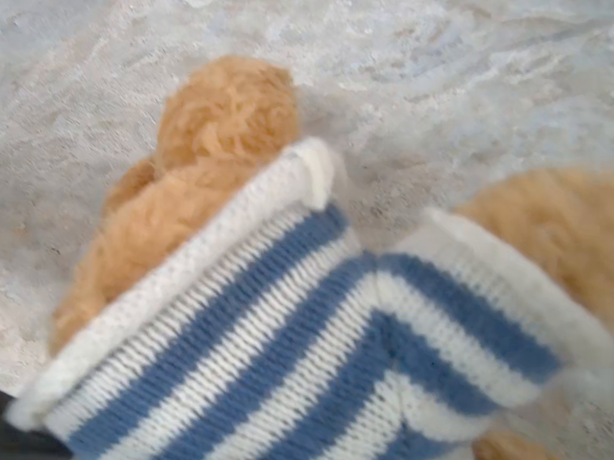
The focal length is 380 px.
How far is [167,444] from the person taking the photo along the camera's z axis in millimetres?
78

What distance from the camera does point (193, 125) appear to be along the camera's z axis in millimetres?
143

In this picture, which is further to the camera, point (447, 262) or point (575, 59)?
point (575, 59)

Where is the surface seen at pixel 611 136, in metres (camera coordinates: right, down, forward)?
(0.150, -0.042, 0.261)

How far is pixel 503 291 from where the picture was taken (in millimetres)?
92

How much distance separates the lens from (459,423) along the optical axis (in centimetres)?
9.8

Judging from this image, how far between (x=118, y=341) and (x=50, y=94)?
1.014ft

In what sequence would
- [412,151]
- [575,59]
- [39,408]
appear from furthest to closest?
[575,59] > [412,151] > [39,408]

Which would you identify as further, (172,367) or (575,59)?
(575,59)

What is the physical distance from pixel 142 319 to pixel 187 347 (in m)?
0.01

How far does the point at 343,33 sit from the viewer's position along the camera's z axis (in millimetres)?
302

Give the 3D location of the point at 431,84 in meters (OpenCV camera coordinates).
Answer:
(0.070, -0.082, 0.280)

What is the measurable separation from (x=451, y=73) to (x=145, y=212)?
9.26 inches

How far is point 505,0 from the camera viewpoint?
305 mm

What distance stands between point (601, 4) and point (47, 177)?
1.209 ft

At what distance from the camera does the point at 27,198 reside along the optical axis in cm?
25.1

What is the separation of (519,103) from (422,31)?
0.249 ft

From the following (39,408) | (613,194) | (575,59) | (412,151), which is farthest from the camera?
(575,59)

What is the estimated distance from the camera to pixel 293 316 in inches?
3.43

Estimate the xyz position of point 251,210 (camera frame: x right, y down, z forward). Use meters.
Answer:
(-0.013, -0.004, 0.087)

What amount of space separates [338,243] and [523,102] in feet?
0.70

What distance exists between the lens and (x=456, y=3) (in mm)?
307
